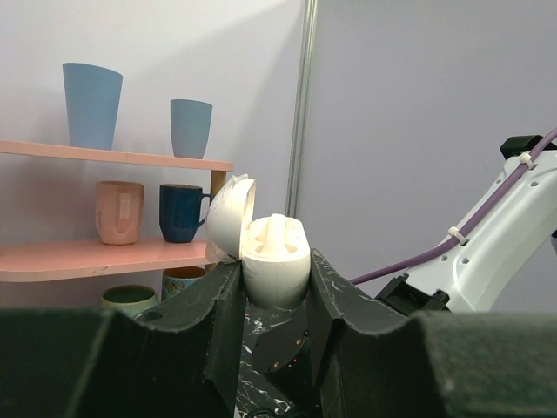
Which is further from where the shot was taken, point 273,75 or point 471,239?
point 273,75

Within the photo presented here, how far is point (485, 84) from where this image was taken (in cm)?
72.0

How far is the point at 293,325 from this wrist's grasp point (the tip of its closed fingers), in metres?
0.12

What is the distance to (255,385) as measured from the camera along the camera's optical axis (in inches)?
21.48

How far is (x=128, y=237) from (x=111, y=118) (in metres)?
0.21

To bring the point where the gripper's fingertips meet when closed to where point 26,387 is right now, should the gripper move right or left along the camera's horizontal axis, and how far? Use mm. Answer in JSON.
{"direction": "left", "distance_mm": 20}

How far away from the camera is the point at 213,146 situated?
873 mm

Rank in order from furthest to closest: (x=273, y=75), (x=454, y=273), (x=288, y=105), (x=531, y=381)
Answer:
(x=288, y=105) → (x=273, y=75) → (x=454, y=273) → (x=531, y=381)

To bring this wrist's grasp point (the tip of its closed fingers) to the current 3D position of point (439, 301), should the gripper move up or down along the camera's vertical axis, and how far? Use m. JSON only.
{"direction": "down", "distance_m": 0.053}

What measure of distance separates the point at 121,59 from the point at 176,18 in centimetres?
16.3

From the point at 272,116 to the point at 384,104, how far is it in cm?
31.7

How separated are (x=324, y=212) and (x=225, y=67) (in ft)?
1.62

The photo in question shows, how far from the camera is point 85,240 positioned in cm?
62.4

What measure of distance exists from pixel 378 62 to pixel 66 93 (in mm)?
728

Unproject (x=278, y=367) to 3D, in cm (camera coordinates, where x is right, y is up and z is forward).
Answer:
(-0.1, -10.7, 23.3)

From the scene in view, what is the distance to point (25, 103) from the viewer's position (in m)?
0.58

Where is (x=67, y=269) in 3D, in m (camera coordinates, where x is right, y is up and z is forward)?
(-0.294, -0.079, 0.466)

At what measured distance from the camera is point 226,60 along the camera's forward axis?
0.85 m

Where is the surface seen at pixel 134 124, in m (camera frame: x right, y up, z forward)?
(-0.310, 0.188, 0.719)

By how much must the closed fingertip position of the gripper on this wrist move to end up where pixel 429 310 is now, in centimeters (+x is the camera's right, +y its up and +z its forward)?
(12.3, -6.0, 12.3)

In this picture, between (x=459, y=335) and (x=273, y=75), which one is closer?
(x=459, y=335)

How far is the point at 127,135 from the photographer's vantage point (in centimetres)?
71.1

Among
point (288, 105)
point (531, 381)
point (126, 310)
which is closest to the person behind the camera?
point (531, 381)

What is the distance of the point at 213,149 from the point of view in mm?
874

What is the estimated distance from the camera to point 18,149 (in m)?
0.42

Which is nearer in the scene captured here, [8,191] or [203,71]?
[8,191]

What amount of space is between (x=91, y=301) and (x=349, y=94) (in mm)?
824
